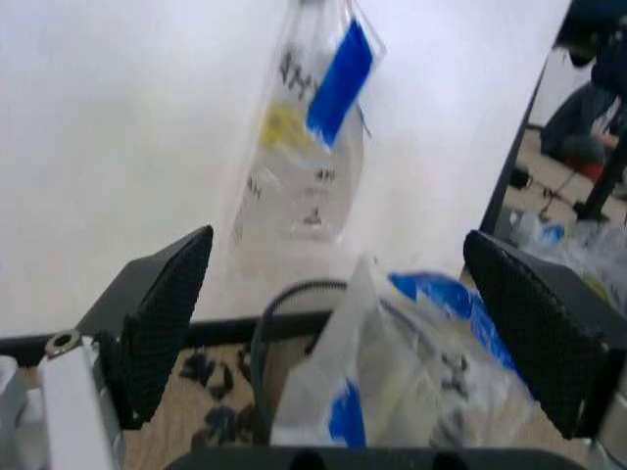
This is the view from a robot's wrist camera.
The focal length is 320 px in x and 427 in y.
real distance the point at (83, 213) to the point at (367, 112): 473 millimeters
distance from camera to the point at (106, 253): 509 millimeters
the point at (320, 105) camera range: 431 millimeters
